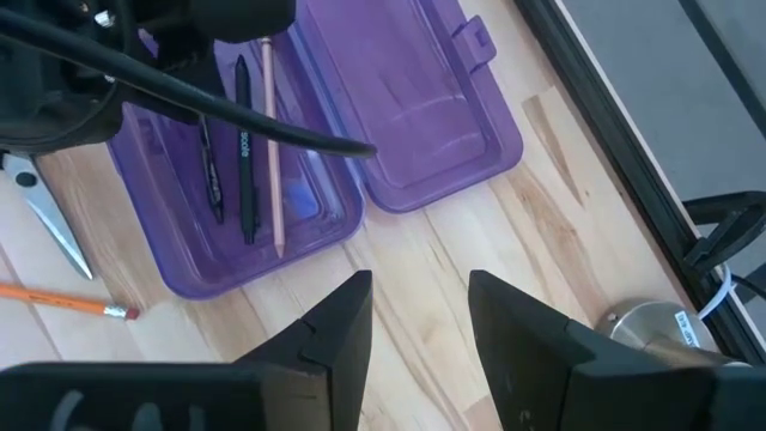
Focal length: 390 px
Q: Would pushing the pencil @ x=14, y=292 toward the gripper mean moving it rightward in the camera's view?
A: Yes.
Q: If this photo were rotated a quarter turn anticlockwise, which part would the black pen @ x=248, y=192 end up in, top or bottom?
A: Bottom.
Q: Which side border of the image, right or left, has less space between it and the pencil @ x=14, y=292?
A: Left.
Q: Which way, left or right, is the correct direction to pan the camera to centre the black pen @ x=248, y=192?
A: Left.
